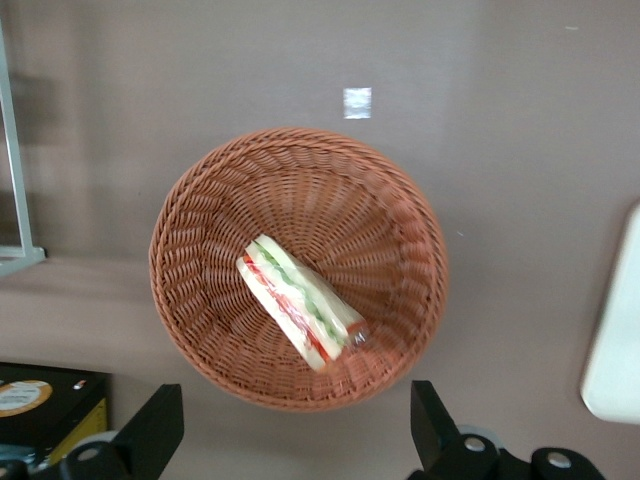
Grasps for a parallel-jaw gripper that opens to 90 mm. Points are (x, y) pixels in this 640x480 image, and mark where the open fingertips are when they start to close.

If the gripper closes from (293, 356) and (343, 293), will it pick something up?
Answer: Yes

